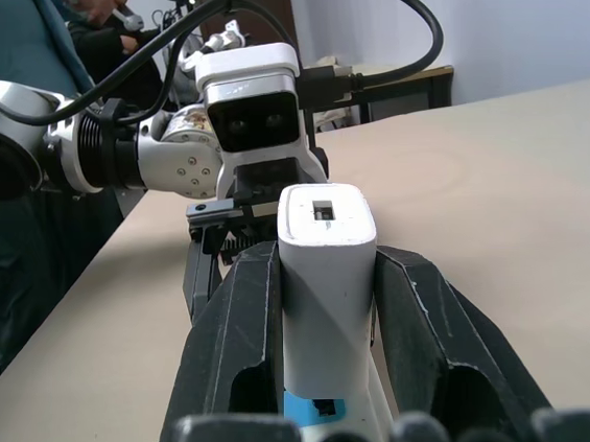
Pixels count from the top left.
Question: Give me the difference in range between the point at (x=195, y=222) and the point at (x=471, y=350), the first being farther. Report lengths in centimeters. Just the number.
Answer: 13.2

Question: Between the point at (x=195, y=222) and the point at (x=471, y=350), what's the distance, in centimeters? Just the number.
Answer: 15.2

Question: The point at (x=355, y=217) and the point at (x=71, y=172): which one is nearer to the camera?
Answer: point at (x=355, y=217)

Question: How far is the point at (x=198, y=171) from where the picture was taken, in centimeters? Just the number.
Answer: 29.0

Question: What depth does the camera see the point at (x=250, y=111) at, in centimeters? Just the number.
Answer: 18.5

